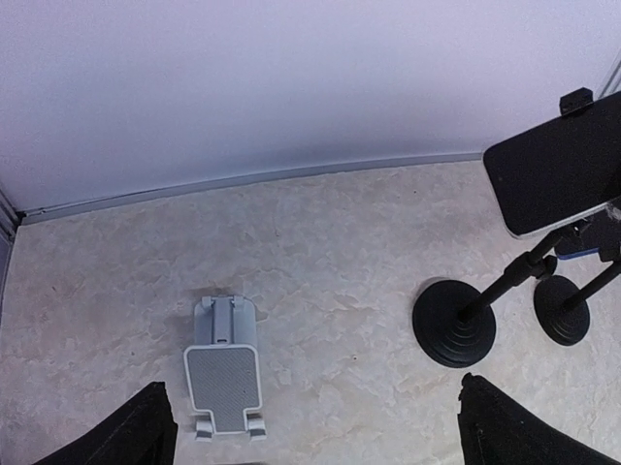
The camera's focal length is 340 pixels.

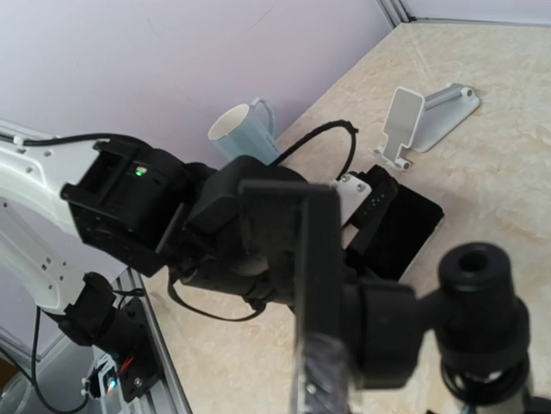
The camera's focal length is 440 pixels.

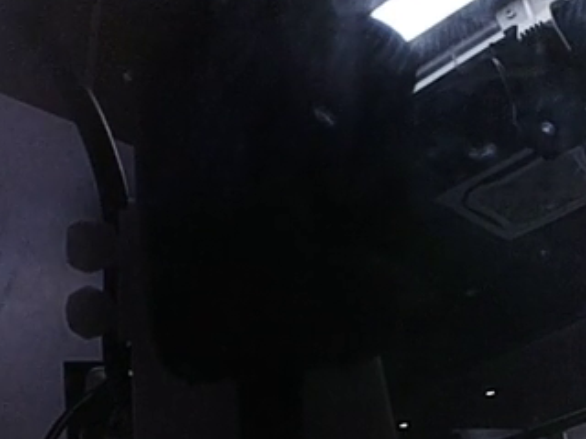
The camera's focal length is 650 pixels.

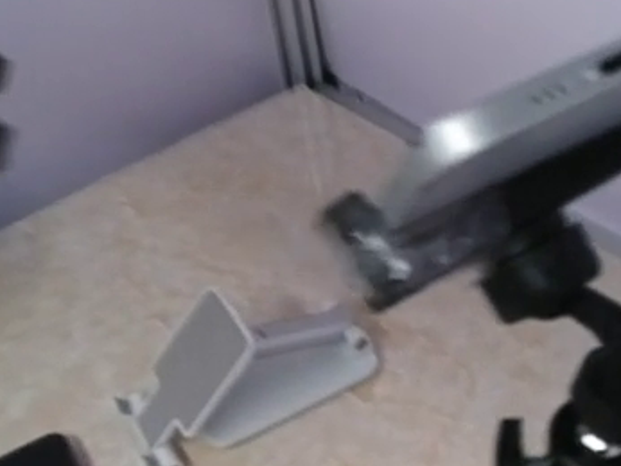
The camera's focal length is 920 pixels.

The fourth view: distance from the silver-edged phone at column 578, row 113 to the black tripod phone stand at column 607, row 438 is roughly 0.084 meters
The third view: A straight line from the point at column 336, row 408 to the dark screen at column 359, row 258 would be 0.012 meters long.
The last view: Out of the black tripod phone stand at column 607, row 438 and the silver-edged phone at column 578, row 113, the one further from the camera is the black tripod phone stand.
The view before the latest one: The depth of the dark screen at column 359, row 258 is 0.047 meters.
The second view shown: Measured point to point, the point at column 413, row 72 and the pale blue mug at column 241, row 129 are 0.296 meters apart.
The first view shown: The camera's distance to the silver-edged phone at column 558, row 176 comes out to 0.169 meters.
